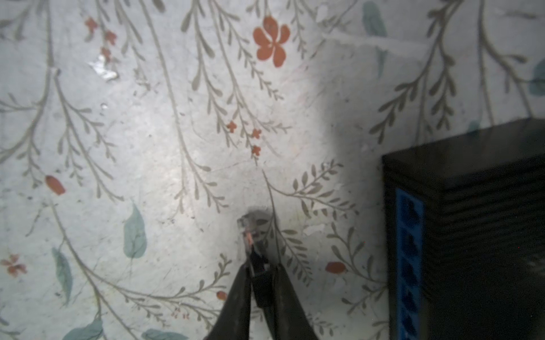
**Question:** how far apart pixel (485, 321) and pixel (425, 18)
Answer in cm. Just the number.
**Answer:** 11.5

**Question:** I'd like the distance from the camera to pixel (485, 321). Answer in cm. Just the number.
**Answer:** 7.8

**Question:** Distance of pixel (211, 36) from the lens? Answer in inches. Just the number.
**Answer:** 2.6

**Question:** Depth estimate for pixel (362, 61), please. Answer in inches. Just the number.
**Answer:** 2.9

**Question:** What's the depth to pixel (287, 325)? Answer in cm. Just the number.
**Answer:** 6.2

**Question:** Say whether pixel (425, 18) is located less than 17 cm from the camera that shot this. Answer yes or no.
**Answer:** Yes.

